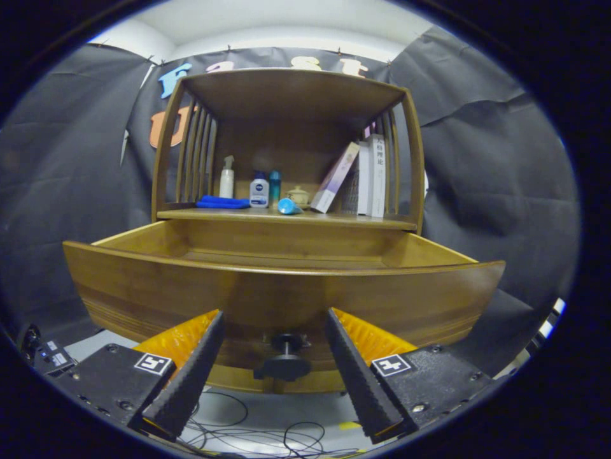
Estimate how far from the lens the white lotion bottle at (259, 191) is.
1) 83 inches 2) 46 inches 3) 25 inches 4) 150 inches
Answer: 3)
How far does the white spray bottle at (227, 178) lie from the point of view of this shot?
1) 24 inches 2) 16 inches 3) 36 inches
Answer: 1)
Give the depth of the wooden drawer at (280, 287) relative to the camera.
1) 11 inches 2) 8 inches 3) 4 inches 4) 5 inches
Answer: 4)
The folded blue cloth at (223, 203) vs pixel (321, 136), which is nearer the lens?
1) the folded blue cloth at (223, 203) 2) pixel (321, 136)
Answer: 1)
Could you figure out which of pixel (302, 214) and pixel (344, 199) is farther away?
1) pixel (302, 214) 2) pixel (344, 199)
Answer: 2)
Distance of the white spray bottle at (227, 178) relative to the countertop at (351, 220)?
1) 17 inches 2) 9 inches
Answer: 1)
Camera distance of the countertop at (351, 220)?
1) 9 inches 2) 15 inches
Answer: 2)
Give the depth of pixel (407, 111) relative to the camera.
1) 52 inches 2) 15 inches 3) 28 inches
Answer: 2)
